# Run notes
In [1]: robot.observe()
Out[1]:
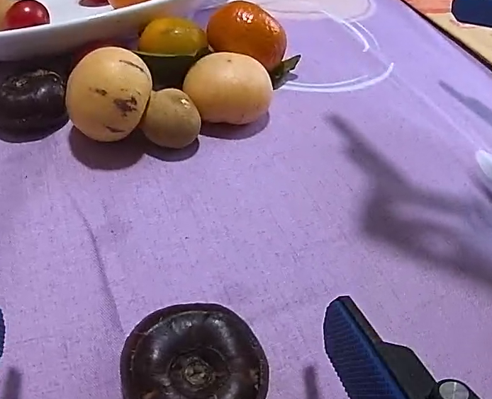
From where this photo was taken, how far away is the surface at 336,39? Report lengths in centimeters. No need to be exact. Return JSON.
{"result_cm": 30}

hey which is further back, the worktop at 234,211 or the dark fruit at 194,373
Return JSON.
{"result": "worktop"}

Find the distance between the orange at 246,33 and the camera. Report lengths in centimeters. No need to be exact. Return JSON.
{"result_cm": 22}

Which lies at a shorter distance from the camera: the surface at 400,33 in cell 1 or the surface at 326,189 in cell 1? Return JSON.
{"result": "surface at 326,189 in cell 1"}

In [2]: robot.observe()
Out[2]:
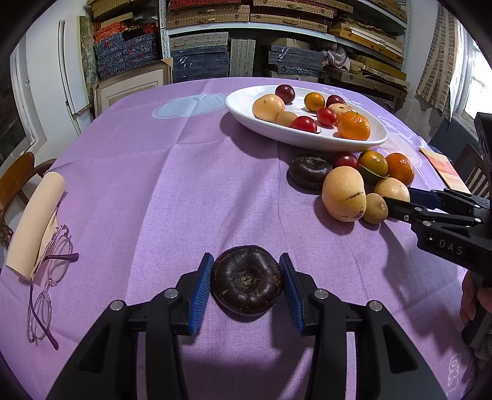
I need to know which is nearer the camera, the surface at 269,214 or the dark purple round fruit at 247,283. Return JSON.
{"result": "dark purple round fruit at 247,283"}

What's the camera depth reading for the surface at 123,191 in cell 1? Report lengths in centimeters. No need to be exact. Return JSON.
{"result_cm": 18}

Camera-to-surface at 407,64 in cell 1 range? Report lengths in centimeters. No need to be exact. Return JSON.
{"result_cm": 29}

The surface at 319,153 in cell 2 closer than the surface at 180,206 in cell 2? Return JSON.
{"result": false}

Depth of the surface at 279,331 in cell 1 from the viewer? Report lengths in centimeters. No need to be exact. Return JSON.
{"result_cm": 15}

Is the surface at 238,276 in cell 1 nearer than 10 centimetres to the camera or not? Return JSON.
{"result": false}

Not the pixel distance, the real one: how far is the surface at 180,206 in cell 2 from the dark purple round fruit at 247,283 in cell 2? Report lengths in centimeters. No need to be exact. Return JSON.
{"result_cm": 10}

